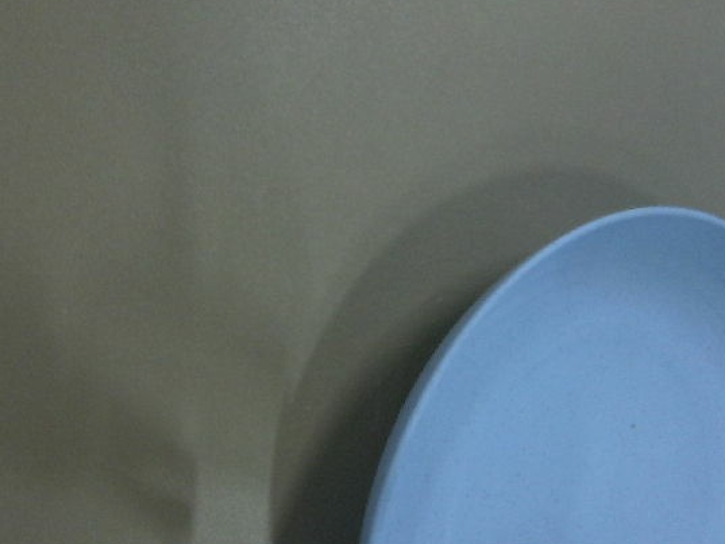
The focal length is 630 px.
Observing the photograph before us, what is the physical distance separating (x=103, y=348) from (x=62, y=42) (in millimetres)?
74

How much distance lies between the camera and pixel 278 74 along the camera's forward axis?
0.563 feet

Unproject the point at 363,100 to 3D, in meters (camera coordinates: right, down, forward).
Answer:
(0.000, -0.050, 0.184)

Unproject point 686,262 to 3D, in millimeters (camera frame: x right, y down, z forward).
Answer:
(115, -3, 226)

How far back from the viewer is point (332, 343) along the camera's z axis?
7.13 inches

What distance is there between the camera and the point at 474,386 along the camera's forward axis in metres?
0.194

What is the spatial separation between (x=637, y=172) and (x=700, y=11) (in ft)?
0.239

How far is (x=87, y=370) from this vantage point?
0.151 metres

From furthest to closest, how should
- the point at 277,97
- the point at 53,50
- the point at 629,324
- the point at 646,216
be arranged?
the point at 629,324 → the point at 646,216 → the point at 277,97 → the point at 53,50

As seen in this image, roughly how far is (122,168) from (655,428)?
0.676 ft

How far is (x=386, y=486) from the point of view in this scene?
0.175m

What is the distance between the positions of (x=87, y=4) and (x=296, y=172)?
0.065 meters

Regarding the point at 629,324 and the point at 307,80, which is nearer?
the point at 307,80

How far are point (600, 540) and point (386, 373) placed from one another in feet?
0.352

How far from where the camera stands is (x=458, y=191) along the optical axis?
200mm

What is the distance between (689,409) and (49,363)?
22.6 centimetres

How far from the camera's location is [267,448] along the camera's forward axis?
0.173m

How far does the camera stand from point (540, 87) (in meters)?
0.214

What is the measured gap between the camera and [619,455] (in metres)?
0.228

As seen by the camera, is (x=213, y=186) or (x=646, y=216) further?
(x=646, y=216)

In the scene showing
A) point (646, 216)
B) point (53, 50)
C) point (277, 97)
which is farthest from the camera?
point (646, 216)

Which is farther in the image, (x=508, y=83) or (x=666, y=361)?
(x=666, y=361)

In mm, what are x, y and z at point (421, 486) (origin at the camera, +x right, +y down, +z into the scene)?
(18, 64, 185)
